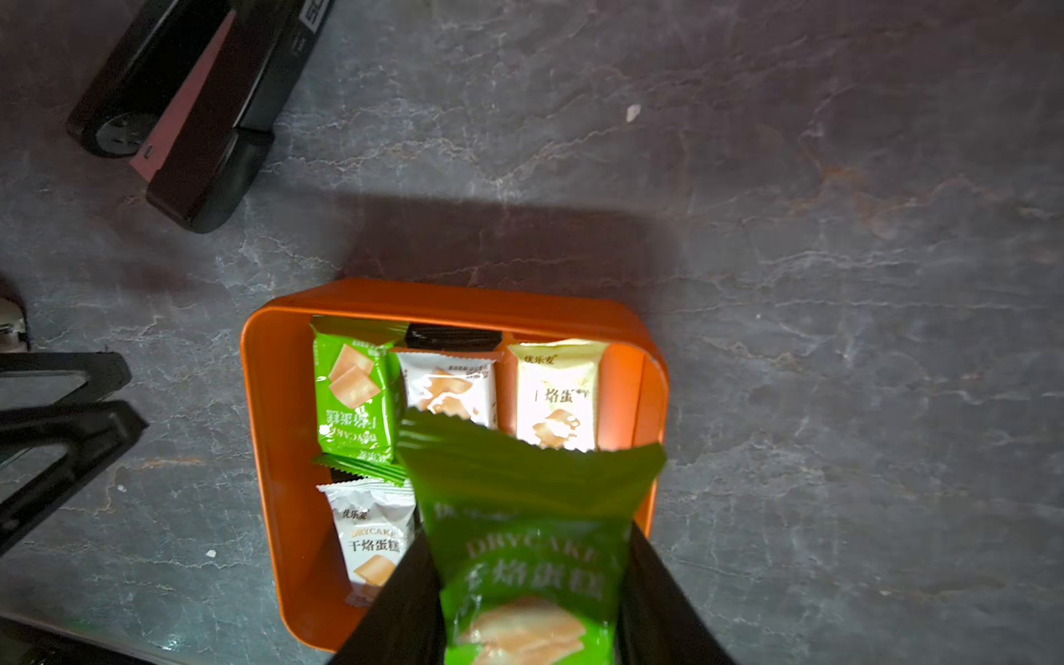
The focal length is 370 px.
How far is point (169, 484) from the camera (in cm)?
27.3
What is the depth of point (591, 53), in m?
0.17
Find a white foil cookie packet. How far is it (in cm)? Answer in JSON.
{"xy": [371, 506], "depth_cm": 21.5}
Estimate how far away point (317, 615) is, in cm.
21.5
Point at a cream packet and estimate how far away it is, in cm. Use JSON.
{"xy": [556, 366], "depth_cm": 19.2}
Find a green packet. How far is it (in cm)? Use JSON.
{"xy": [360, 393], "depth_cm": 19.3}
